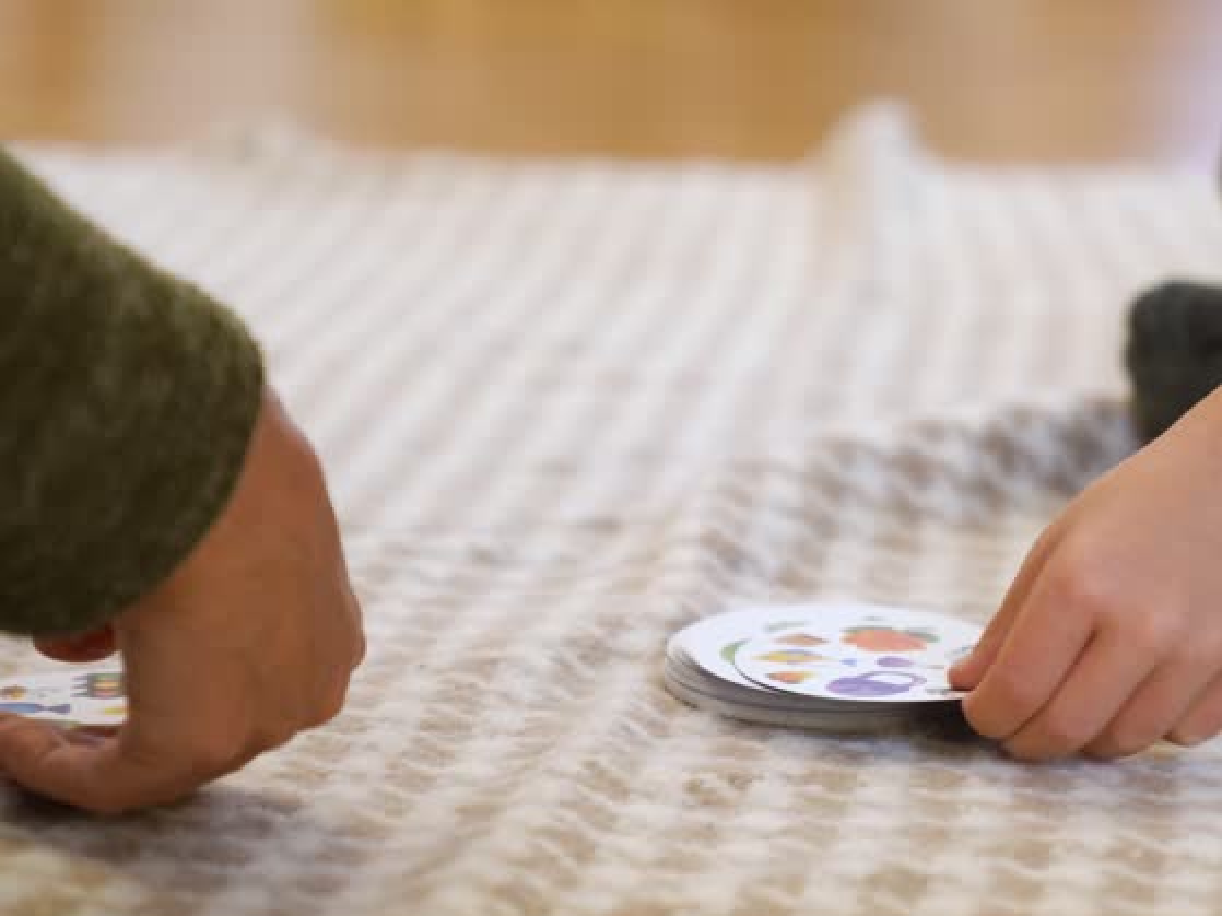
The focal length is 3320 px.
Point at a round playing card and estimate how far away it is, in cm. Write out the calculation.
Location: (858, 652)
Opposite edges: (735, 652), (971, 650)
Apparent span = √((971 - 735)² + (652 - 650)²) = 236 px
Real span ≈ 7.5 cm
Depth = focal length · real span / apparent span = 3320 · 7.5 / 236 = 105.5 cm
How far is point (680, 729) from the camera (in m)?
1.028
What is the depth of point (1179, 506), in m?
0.944
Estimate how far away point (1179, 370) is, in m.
1.326
